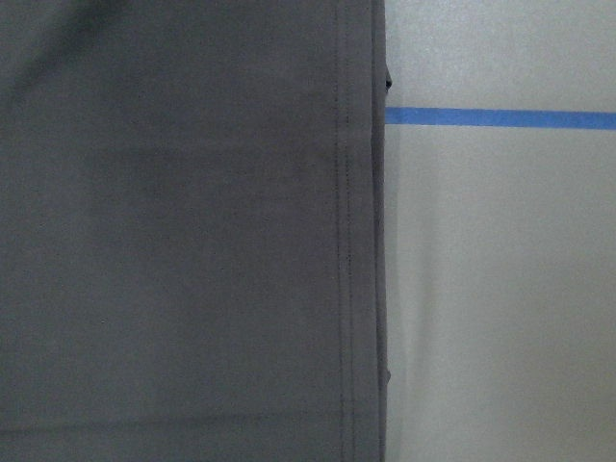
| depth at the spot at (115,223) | 25.7 cm |
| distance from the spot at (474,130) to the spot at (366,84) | 6.8 cm |
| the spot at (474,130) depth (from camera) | 25.9 cm |
